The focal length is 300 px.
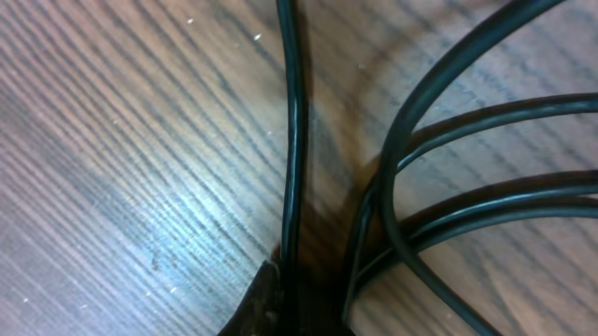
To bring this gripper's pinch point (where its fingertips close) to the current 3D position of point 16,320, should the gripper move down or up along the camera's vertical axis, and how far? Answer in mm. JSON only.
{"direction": "down", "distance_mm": 26}

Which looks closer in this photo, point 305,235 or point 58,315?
point 305,235

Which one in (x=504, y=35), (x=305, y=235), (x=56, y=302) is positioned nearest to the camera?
(x=504, y=35)

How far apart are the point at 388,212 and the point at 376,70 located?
39 millimetres

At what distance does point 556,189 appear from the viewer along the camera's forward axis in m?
0.079

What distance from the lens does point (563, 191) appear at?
0.260ft

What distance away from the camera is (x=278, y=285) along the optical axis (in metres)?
0.079

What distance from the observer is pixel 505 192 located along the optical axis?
8.2cm

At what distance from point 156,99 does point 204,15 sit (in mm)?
28

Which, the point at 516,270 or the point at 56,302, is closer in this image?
the point at 516,270

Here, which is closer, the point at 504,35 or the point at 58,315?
the point at 504,35

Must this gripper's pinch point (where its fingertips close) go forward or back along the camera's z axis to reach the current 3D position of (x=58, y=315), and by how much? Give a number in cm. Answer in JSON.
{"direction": "forward", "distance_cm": 2.1}

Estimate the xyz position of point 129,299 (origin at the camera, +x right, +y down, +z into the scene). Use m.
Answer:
(-0.061, 0.048, 0.109)

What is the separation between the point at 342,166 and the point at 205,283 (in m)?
0.062

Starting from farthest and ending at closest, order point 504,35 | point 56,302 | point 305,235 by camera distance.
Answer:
point 56,302, point 305,235, point 504,35

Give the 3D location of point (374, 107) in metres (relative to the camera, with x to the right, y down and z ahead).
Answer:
(0.021, -0.016, 0.082)

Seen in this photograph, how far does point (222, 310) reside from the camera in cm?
10.5

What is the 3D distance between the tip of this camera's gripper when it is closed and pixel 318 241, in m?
0.014

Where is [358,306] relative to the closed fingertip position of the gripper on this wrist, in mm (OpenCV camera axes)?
(20, 10, 2)

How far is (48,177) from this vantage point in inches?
3.99

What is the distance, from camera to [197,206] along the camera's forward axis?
96 mm

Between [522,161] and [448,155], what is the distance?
19 millimetres

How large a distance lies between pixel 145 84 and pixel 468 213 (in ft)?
0.328

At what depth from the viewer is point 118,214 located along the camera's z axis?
10.1 centimetres

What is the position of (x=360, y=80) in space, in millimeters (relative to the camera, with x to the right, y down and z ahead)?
(17, -23, 80)

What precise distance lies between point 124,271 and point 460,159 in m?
0.115

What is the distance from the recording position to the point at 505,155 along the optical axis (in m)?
0.080
